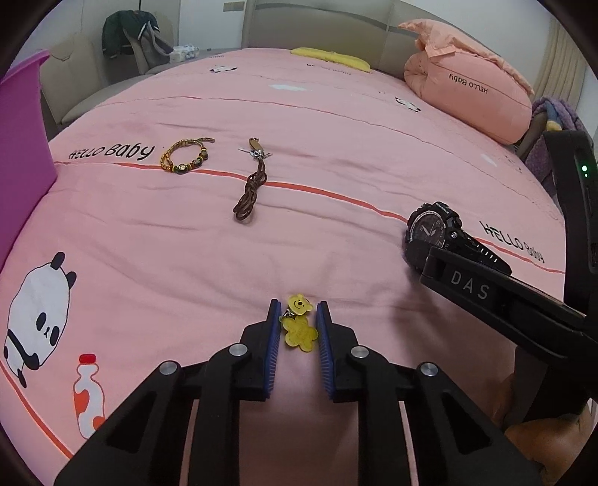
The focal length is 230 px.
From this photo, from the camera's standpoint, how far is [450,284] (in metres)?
0.092

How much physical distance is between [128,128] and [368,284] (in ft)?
1.238

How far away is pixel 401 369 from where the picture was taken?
0.238ft

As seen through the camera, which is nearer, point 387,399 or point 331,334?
point 387,399

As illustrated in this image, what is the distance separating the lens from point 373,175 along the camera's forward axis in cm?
22.7

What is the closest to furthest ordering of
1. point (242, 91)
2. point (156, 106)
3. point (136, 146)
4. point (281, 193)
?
point (281, 193) < point (136, 146) < point (156, 106) < point (242, 91)

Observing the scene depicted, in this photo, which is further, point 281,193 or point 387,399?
point 281,193

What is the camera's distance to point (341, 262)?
0.489 feet

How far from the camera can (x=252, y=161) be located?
20.6 centimetres

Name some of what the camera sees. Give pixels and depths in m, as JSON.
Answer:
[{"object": "bed", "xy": [336, 157], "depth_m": 0.236}]

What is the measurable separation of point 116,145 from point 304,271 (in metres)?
0.289

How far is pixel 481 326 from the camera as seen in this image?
0.130 meters

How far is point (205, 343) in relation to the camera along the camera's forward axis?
0.103 meters

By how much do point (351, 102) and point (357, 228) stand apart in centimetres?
39.4

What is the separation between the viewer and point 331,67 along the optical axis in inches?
32.57

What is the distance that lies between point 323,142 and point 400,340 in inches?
9.05

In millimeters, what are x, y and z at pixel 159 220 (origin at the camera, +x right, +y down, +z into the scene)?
(-104, -22, 146)

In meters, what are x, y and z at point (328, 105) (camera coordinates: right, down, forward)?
(0.053, -0.268, 0.364)
